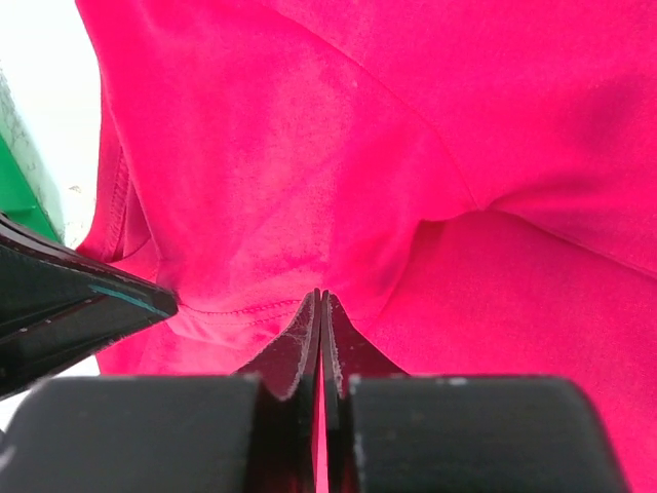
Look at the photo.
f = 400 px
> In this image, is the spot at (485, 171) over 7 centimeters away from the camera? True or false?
True
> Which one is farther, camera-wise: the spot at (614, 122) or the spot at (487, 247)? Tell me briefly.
It's the spot at (487, 247).
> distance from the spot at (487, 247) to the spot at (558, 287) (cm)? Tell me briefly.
Roughly 2.7 centimeters.
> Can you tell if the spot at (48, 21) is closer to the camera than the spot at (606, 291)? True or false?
False
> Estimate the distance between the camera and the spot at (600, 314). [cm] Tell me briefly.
It's about 13.1 centimeters away.
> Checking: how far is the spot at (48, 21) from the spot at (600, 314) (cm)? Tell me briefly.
About 32.6 centimeters.
